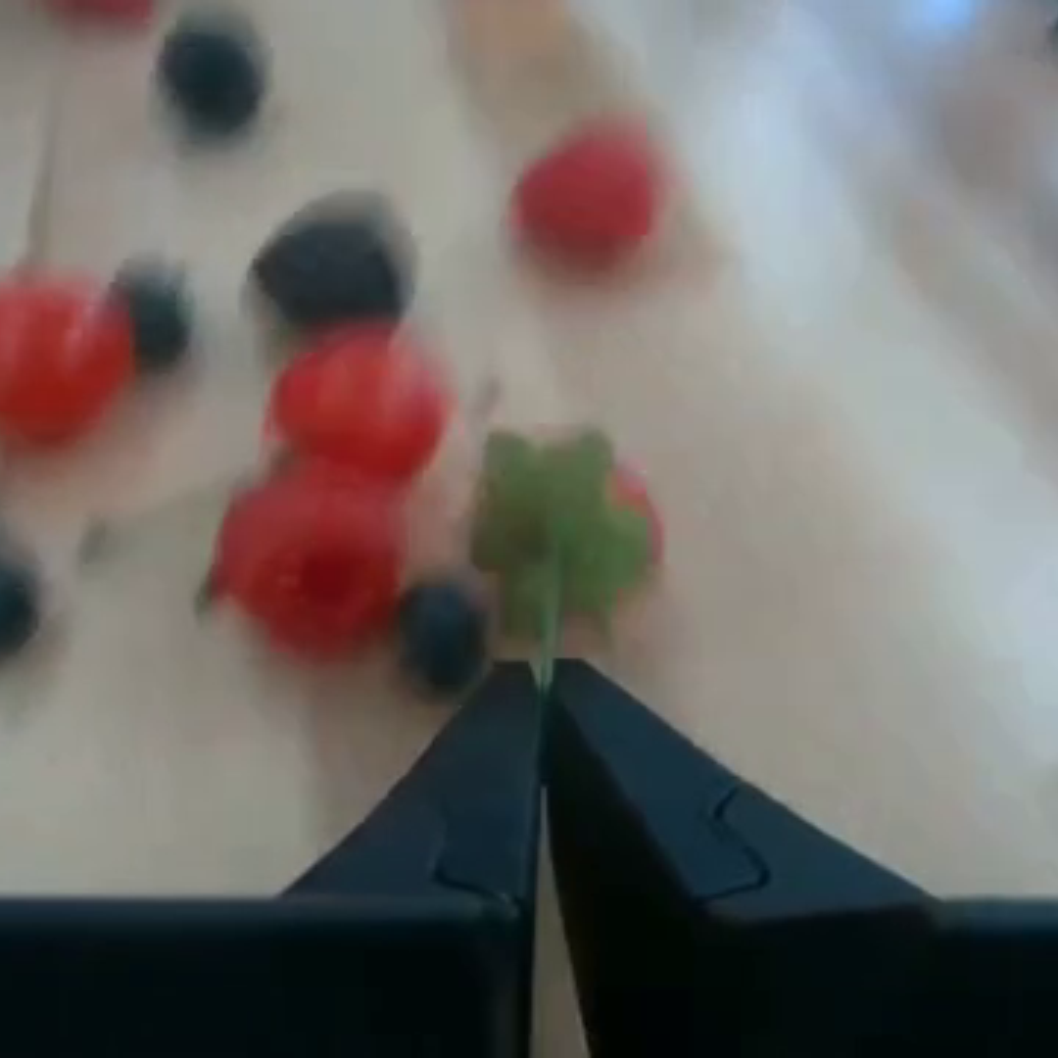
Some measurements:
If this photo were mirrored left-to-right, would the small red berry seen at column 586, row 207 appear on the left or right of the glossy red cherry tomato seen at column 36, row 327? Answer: Left.
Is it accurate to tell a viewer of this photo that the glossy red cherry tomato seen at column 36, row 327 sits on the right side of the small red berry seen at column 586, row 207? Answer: No.
